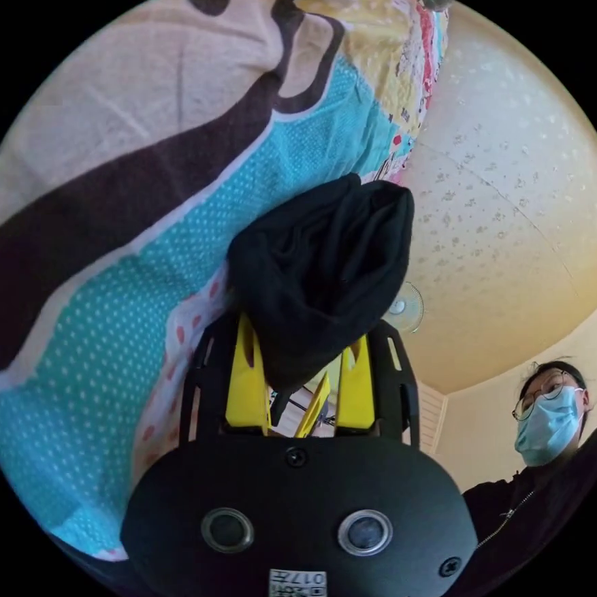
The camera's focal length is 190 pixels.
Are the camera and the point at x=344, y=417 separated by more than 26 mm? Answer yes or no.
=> Yes
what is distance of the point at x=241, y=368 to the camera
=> 7.8 cm
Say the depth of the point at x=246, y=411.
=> 6.3 cm
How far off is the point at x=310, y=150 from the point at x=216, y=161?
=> 7.4 cm
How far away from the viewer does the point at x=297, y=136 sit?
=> 8.3 cm
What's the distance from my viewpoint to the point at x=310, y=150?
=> 10.2 cm
